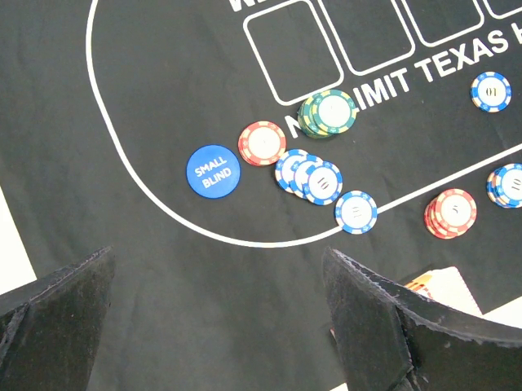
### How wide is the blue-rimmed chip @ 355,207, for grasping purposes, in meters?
I'd estimate 0.039 m.

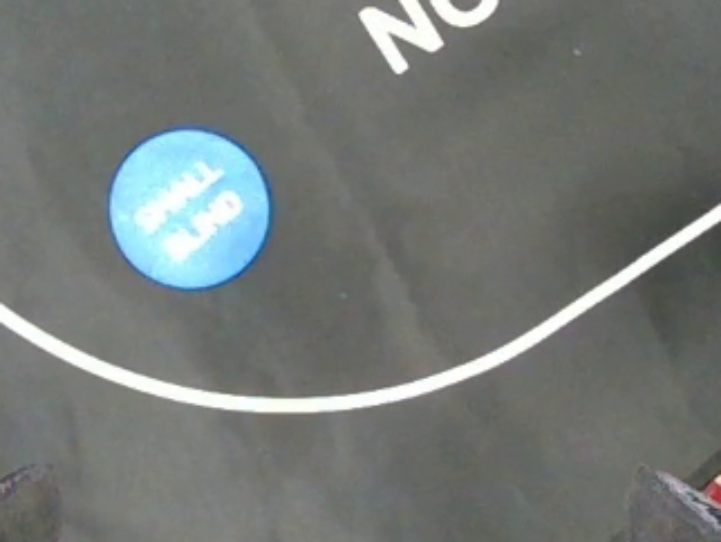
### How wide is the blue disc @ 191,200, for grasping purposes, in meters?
I'd estimate 0.049 m.

